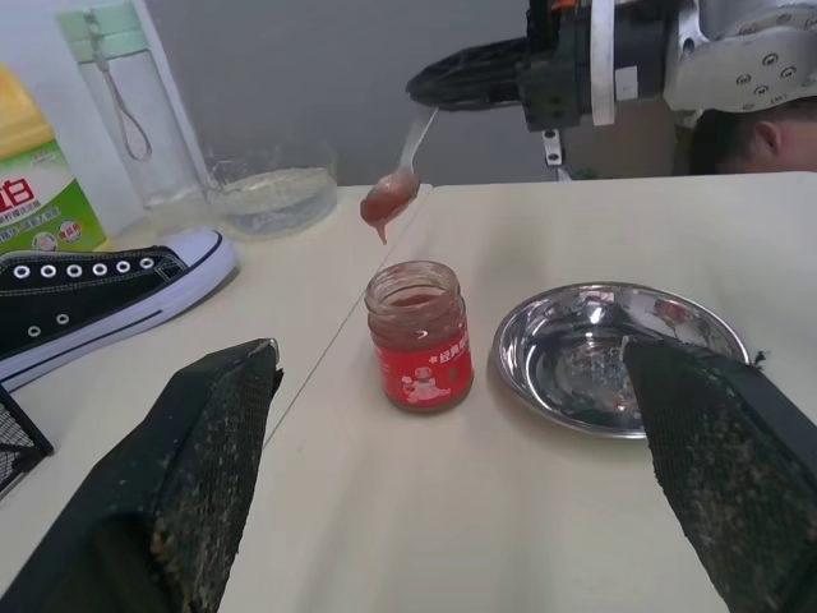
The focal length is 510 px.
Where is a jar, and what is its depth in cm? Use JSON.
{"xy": [419, 335], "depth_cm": 25.9}
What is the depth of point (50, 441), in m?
0.34
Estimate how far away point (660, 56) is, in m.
0.22
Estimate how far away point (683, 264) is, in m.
0.39
